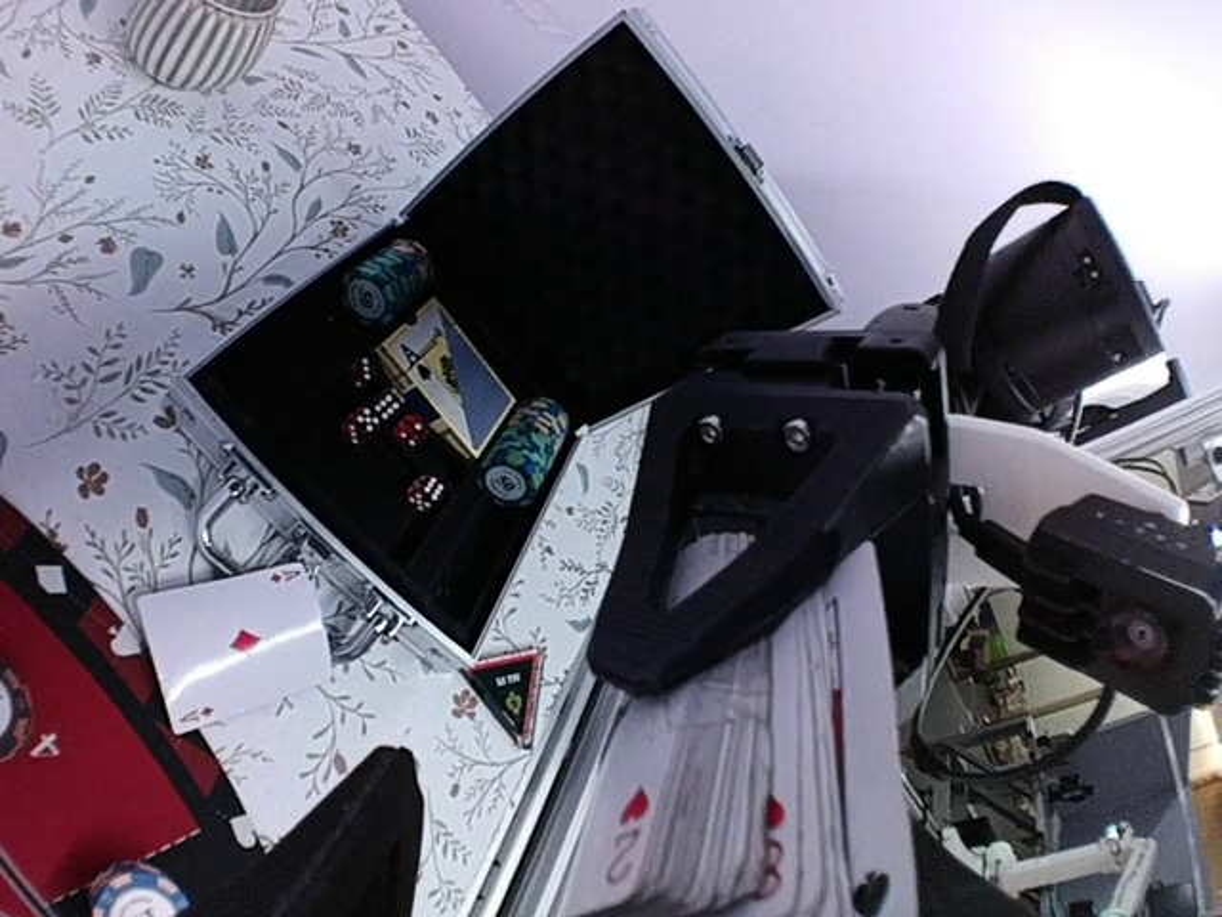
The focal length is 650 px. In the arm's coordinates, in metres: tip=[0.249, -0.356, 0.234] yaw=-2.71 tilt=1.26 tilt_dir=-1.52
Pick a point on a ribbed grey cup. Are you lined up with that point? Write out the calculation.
Ribbed grey cup: at (203, 37)
Spot straight below the gripper: (607, 779)
Error right in the picture ~ -0.175 m
Error up in the picture ~ 0.351 m
Picture right, in the arm's axes = (cos(yaw), sin(yaw)) = (cos(-2.71), sin(-2.71)) = (-0.908, -0.418)
Picture up, in the arm's axes = (-sin(yaw), cos(yaw)) = (0.418, -0.908)
Move = error right * picture right + error up * picture up = -0.175 * (-0.908, -0.418) + 0.351 * (0.418, -0.908) = (0.306, -0.246) m
Target = tip + move = (0.249, -0.356) + (0.306, -0.246) = (0.555, -0.602) m
Distance to move = sqrt(0.306**2 + (-0.246)**2) = 0.393 m
Lined up (within 0.02 m)? 0.393 >= 0.02, so no
